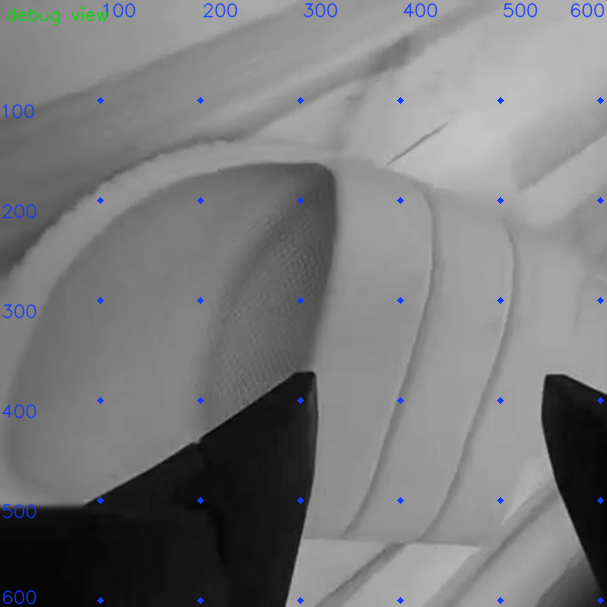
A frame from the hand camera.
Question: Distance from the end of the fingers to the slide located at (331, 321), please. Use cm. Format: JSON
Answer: {"answer_cm": 2.7}

